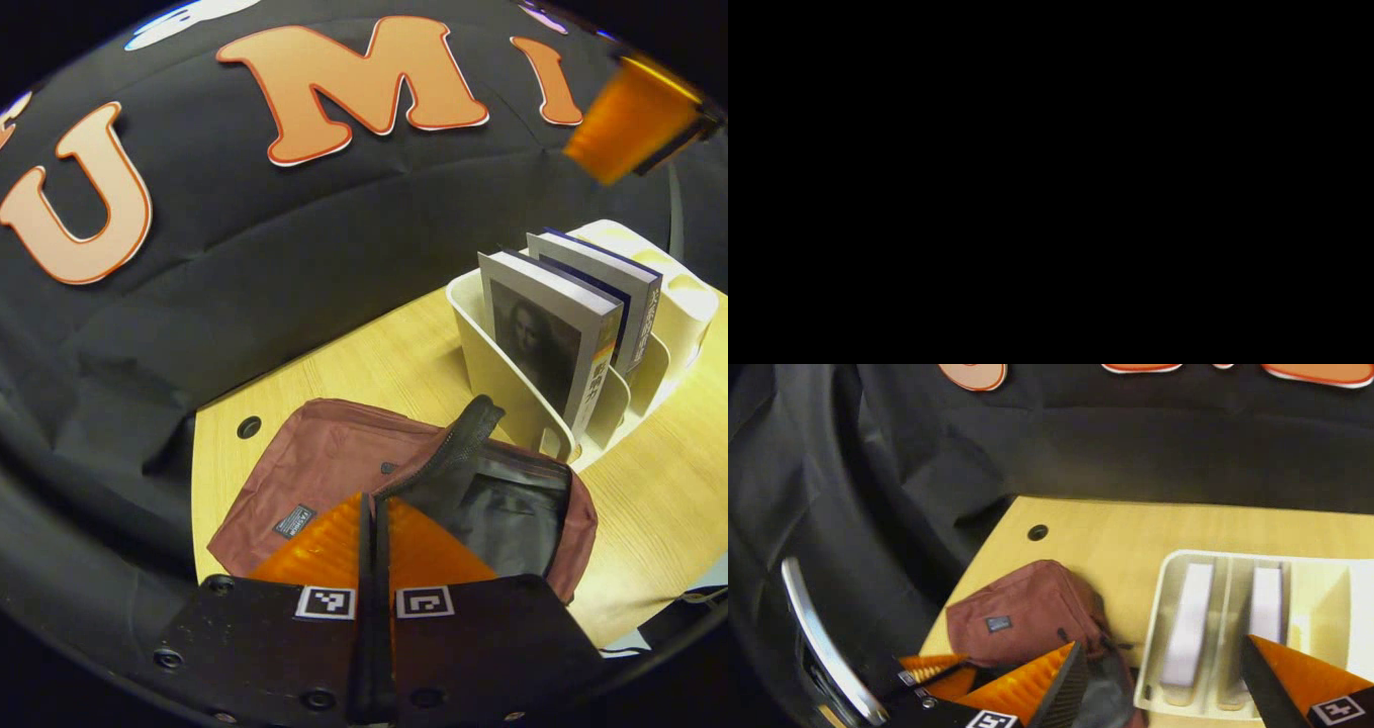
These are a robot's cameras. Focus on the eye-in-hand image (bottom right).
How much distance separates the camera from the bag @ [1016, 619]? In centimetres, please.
I'd say 54.0 cm.
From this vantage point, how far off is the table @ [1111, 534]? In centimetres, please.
About 69.0 cm from the camera.
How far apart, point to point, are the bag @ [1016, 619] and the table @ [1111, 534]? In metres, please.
Around 0.313 m, point to point.
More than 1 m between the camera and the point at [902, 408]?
no
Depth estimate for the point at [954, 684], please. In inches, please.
Somewhere near 10.6 in.
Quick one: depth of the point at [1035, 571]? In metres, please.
Estimated at 0.560 m.
